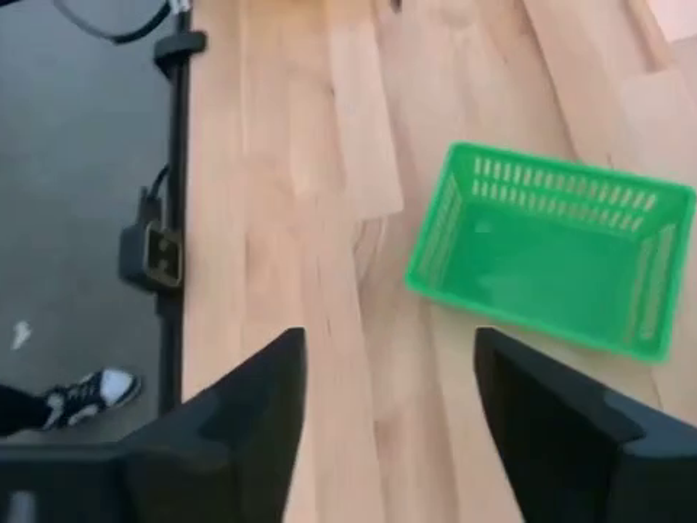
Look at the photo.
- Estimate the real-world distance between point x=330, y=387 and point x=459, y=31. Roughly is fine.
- Around 336 mm
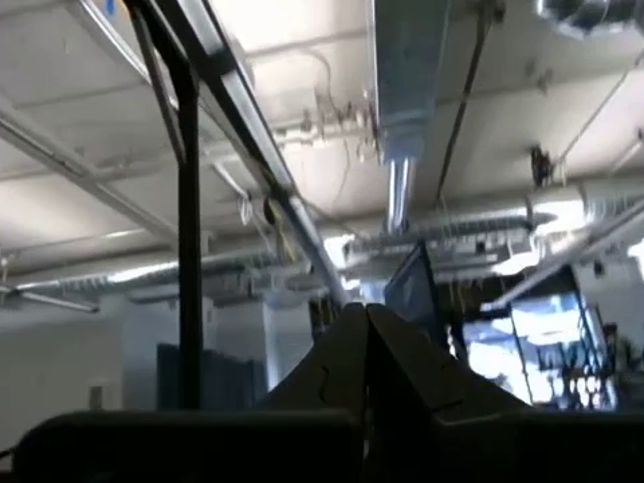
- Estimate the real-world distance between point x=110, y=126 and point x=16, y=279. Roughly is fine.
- Around 2689 mm
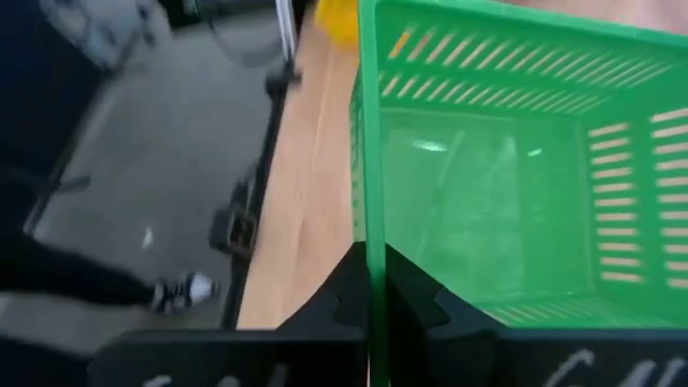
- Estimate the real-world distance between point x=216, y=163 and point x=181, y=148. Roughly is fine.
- Around 273 mm
